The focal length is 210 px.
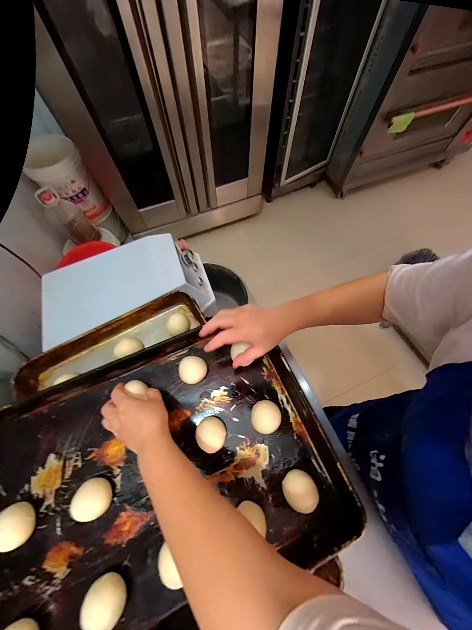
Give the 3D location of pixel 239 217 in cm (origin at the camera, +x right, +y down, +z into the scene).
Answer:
(3.3, -81.8, 180.1)

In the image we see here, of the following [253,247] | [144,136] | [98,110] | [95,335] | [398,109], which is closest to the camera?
[95,335]

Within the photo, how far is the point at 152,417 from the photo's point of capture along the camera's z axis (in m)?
0.336

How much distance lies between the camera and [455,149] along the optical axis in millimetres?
1801

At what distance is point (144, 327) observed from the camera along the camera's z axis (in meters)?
0.531

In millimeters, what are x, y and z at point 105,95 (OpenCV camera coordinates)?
(-580, -976, 956)

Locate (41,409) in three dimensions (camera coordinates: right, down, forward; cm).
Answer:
(-37.9, 18.3, 41.8)

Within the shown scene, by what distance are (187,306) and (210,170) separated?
123.6 cm

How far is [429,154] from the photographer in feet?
5.799

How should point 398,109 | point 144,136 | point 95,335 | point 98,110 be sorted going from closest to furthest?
point 95,335, point 98,110, point 144,136, point 398,109

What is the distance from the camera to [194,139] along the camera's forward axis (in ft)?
3.896

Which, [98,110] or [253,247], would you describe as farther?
[253,247]

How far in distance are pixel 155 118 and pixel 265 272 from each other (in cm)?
153.8

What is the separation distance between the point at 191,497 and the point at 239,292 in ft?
3.381

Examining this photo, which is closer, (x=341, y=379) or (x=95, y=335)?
(x=95, y=335)

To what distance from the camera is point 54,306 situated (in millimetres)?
691

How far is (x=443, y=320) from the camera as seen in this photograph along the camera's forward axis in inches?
10.79

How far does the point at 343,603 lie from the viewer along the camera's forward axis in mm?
175

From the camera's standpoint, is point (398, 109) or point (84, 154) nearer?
point (84, 154)

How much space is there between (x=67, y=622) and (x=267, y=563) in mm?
364

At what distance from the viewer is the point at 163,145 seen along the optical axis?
1.141 metres

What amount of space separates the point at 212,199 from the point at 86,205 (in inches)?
32.18

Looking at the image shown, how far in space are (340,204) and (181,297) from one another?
1.939m
